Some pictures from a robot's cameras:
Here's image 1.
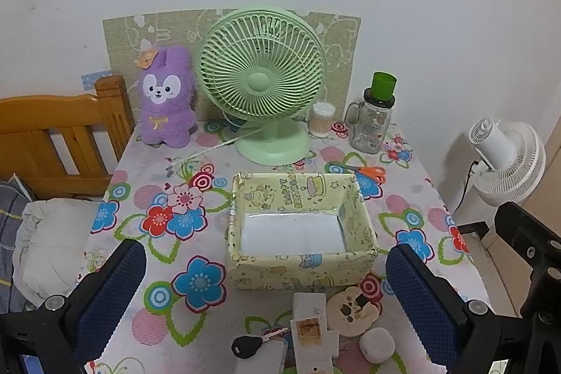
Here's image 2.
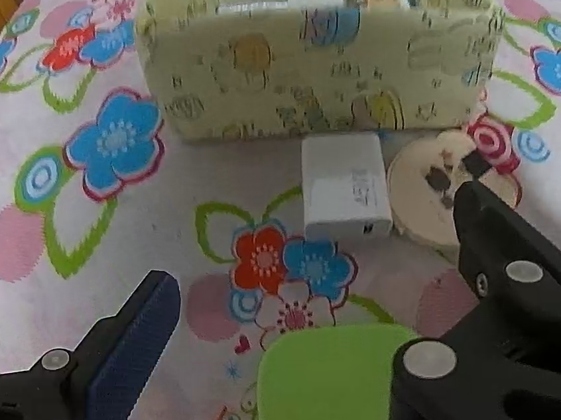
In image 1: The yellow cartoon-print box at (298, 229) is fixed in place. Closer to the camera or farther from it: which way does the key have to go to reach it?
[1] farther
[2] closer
[1]
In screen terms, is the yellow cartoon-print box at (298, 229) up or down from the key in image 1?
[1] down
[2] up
[2]
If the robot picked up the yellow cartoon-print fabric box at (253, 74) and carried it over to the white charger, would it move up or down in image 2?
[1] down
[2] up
[1]
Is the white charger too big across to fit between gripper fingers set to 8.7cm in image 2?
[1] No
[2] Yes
[1]
